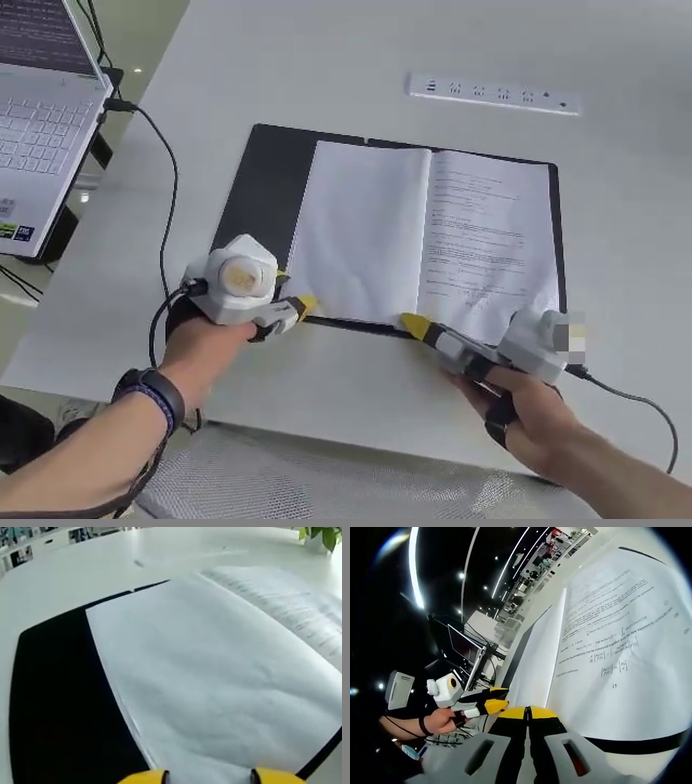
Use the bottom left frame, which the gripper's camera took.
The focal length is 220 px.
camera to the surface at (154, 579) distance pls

35.4 centimeters

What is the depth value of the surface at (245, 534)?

74.6 centimeters

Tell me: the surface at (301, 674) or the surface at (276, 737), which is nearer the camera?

The surface at (276, 737)

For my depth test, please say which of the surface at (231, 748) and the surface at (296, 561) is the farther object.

The surface at (296, 561)

